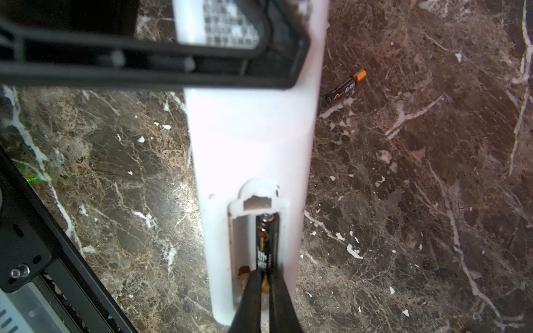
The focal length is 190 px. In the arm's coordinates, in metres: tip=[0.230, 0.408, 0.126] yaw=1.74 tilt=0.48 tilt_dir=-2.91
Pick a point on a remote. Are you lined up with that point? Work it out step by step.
Remote: pixel (250, 138)
Going straight down, the gripper lands at: (265, 223)
Gap right in the image ~ -0.003 m
Gap up in the image ~ 0.061 m
Image right, in the arm's axes = (cos(yaw), sin(yaw)) = (cos(1.74), sin(1.74)) = (-0.168, 0.986)
Image up, in the arm's axes = (-sin(yaw), cos(yaw)) = (-0.986, -0.168)
Move = gap right * image right + gap up * image up = -0.003 * (-0.168, 0.986) + 0.061 * (-0.986, -0.168) = (-0.060, -0.013) m
New position = tip + move = (0.230, 0.408) + (-0.060, -0.013) = (0.170, 0.395) m
Length of the move = sqrt((-0.060)**2 + (-0.013)**2) = 0.061 m
Lined up (within 0.02 m)? 0.061 >= 0.02, so no
